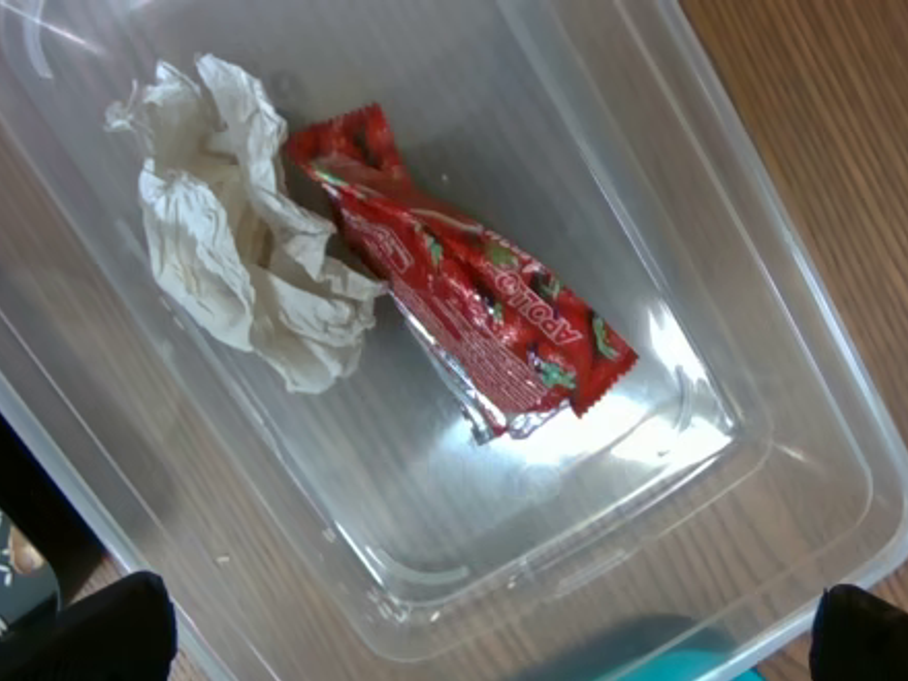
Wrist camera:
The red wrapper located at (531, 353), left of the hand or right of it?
For the red wrapper located at (531, 353), it's right.
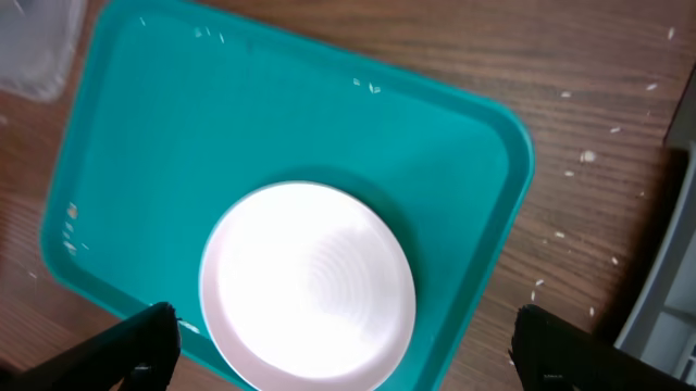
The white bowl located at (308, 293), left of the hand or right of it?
For the white bowl located at (308, 293), it's left.
